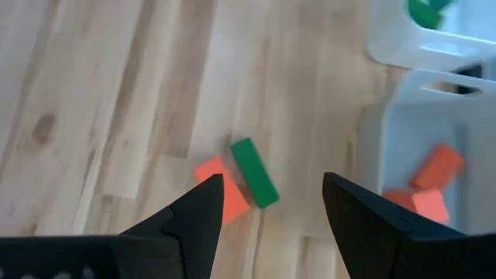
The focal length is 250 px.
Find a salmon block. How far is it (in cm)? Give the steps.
Position in the image: (442, 167)
Edge pixels: (426, 162), (449, 182)
Span in the image = sqrt((449 - 426)**2 + (182 - 162)**2) = 30 px
Physical span ~ 3.3 cm
Depth = focal length * physical span / span in the image = 250 * 3.3 / 30 = 27.5 cm
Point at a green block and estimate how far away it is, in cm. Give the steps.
Position in the image: (243, 149)
Edge pixels: (239, 142), (269, 204)
Span in the image = sqrt((269 - 239)**2 + (204 - 142)**2) = 69 px
Physical span ~ 7.3 cm
Depth = focal length * physical span / span in the image = 250 * 7.3 / 69 = 26.4 cm
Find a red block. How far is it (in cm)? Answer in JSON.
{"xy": [422, 201], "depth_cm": 22.7}
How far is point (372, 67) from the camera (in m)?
0.320
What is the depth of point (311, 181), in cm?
28.6
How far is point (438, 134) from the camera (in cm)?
31.1
